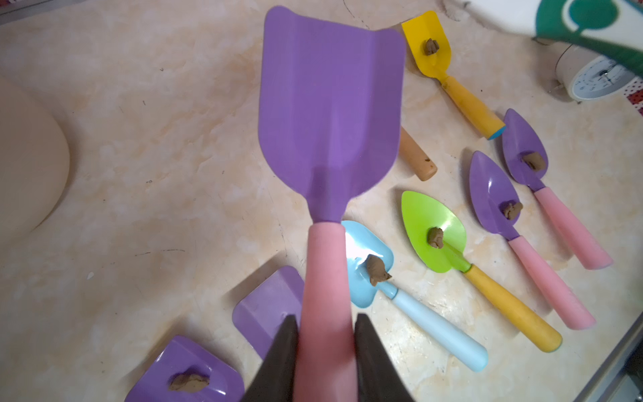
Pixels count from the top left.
Farther one, the spot at (579, 173) or the purple square-bladed trowel at (331, 104)?
[A] the purple square-bladed trowel at (331, 104)
[B] the spot at (579, 173)
Answer: [B]
Farther one, the yellow square trowel at (428, 45) or the spot at (404, 279)?
[A] the yellow square trowel at (428, 45)
[B] the spot at (404, 279)
Answer: [A]
Farther one, the spot at (56, 376) or the spot at (522, 76)?
[A] the spot at (522, 76)
[B] the spot at (56, 376)
Answer: [A]
Farther one, the spot at (124, 312) or the spot at (136, 101)?
[A] the spot at (124, 312)
[B] the spot at (136, 101)
Answer: [B]
What's the distance to the spot at (112, 246) from the camera position?
[A] 15 centimetres
[B] 35 centimetres
[C] 54 centimetres
[D] 23 centimetres
Answer: [D]
